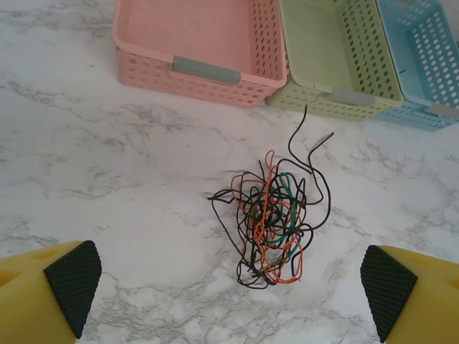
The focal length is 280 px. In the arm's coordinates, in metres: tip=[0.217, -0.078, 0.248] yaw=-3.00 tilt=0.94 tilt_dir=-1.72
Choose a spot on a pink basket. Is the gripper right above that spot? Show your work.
Pink basket: pixel (212, 50)
Where the gripper would land: (150, 271)
Gap right in the picture: about 0.054 m
Gap up in the picture: about 0.323 m
Picture right, in the arm's axes = (cos(yaw), sin(yaw)) = (cos(-3.00), sin(-3.00)) = (-0.990, -0.141)
Picture up, in the arm's axes = (-sin(yaw), cos(yaw)) = (0.141, -0.990)
Move = gap right * picture right + gap up * picture up = 0.054 * (-0.990, -0.141) + 0.323 * (0.141, -0.990) = (-0.008, -0.327) m
Target = tip + move = (0.217, -0.078) + (-0.008, -0.327) = (0.209, -0.405) m
Distance to move = sqrt((-0.008)^2 + (-0.327)^2) = 0.327 m
Lined up (within 0.02 m)? 0.327 >= 0.02, so no
